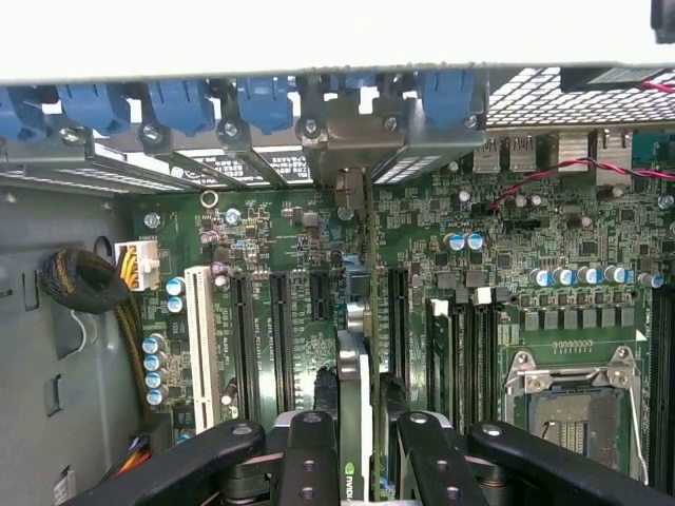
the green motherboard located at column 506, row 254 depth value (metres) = 0.219
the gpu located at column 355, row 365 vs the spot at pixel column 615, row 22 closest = spot at pixel column 615, row 22
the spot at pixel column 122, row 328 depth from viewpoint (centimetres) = 21.1
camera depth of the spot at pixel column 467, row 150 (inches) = 4.6
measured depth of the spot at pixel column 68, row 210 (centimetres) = 17.2
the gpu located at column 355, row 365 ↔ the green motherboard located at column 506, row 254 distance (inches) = 4.5
